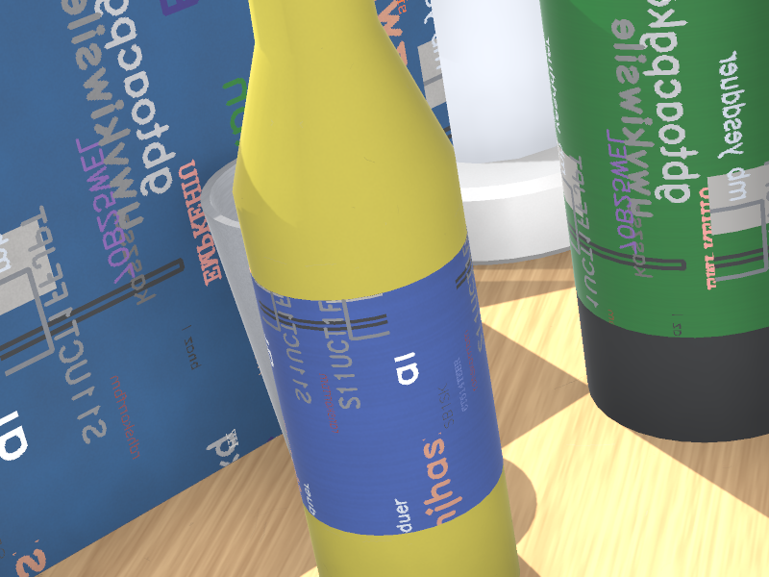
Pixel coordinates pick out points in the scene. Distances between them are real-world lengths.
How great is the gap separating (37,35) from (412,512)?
177 mm

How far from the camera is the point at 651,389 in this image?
1.810 ft

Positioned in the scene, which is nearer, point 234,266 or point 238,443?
point 234,266

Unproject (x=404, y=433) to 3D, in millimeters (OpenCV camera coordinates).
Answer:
(5, 39, 454)

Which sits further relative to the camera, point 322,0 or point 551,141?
point 551,141

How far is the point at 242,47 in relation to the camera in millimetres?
543

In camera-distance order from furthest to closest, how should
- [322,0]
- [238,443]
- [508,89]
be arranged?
[508,89], [238,443], [322,0]

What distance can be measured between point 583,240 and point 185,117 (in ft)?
0.439

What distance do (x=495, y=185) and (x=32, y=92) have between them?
22.7 cm

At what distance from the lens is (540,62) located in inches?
26.62

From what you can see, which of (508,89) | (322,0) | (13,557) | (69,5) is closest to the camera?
(322,0)

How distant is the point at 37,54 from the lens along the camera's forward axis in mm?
497

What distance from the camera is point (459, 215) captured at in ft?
1.468

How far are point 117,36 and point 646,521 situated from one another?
21.9 cm

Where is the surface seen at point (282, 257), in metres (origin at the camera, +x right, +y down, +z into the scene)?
(-0.026, -0.008, 0.435)

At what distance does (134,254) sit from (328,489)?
0.115 m

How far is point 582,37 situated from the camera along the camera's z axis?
0.504 metres

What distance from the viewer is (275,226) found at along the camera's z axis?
0.431 meters

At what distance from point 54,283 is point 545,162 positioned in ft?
0.775

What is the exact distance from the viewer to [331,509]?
1.552ft

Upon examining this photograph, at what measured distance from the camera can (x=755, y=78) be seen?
49.5 centimetres

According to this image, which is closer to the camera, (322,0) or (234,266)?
(322,0)

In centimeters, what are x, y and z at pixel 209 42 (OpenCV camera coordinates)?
(-5.5, -7.8, 53.5)
